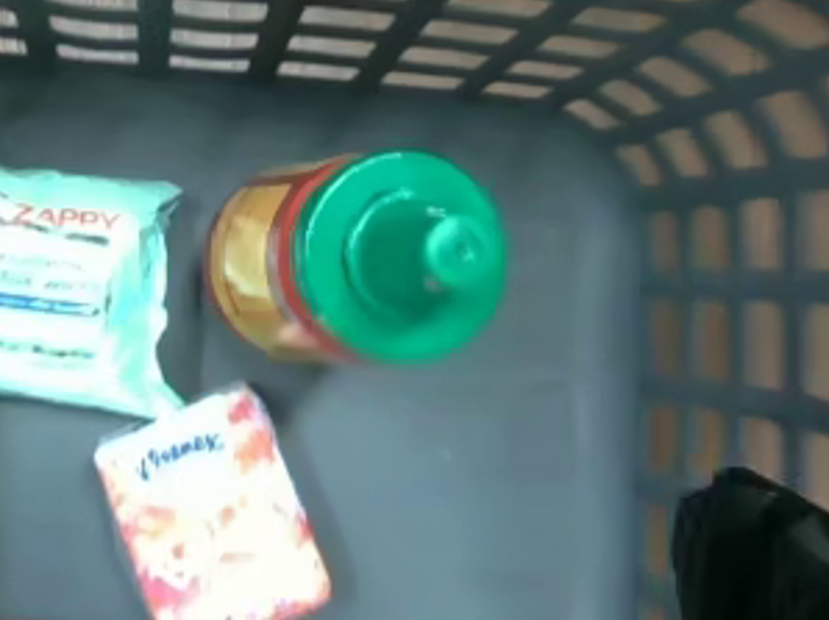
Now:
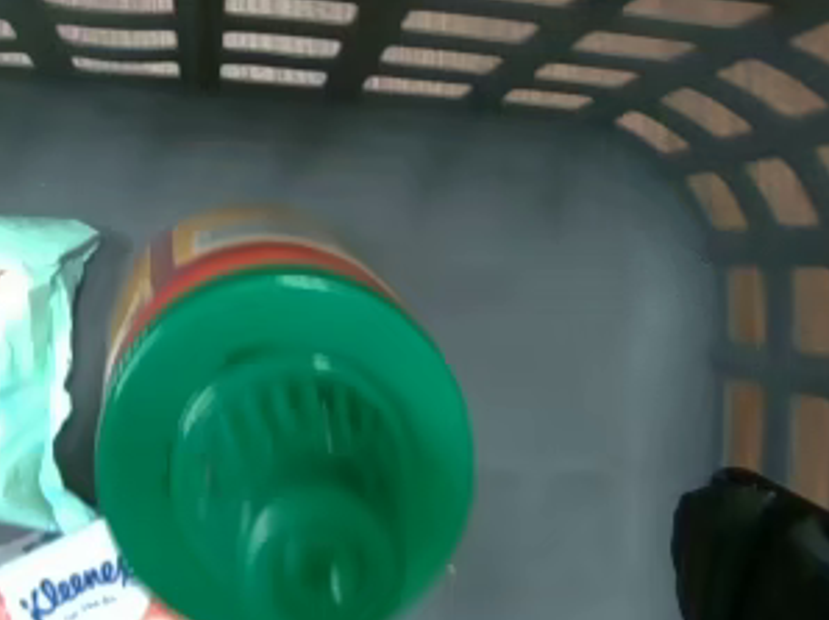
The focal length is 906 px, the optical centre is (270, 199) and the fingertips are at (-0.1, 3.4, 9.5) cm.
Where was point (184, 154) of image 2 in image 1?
[243, 132]
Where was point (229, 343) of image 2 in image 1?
[374, 187]
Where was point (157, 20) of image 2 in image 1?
[248, 27]
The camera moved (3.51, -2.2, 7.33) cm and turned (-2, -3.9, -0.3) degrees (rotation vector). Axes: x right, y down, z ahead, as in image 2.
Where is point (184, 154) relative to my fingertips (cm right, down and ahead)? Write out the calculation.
In image 1: (243, 132)
Lens distortion: small
With the camera's turn undone = (243, 132) rotated by (2, 3.9, 0.3) degrees = (305, 100)
Disparity in x = 305 − 184 = 121 px
Pixels from centre = 305 − 270 = 35 px
Depth = (focal length × move right − pixels from centre × move ahead) ÷ disparity = (906 × 3.51 − 35 × 7.33) ÷ 121 = (3180.06 − 256.55) ÷ 121 = 2923.51 ÷ 121 = 24.2 cm
Right of the camera = (x − centre x) × depth ÷ focal length = (184 − 270) × 24.2 ÷ 906 = -2.3 cm
Down from the camera = (y − centre y) × depth ÷ focal length = (154 − 199) × 24.2 ÷ 906 = -1.2 cm
Offset = (right, down, depth) − fingertips = (-2.3, -1.2, 24.2) − (-0.1, 3.4, 9.5) = (-2.2, -4.6, 14.7) cm
Would closing now pinch that exact spot? no
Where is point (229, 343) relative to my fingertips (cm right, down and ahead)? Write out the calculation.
In image 1: (374, 187)
Lens distortion: small
With the camera's turn undone = (374, 187) rotated by (2, 3.9, 0.3) degrees = (437, 156)
Disparity in x = 437 − 229 = 208 px
Pixels from centre = 437 − 270 = 167 px
Depth = (focal length × move right − pixels from centre × move ahead) ÷ disparity = (906 × 3.51 − 167 × 7.33) ÷ 208 = (3180.06 − 1224.11) ÷ 208 = 1955.95 ÷ 208 = 9.4 cm
Right of the camera = (x − centre x) × depth ÷ focal length = (229 − 270) × 9.4 ÷ 906 = -0.4 cm
Down from the camera = (y − centre y) × depth ÷ focal length = (343 − 199) × 9.4 ÷ 906 = 1.5 cm
Offset = (right, down, depth) − fingertips = (-0.4, 1.5, 9.4) − (-0.1, 3.4, 9.5) = (-0.3, -1.9, -0.1) cm
Would closing now pinch that exact spot? maybe
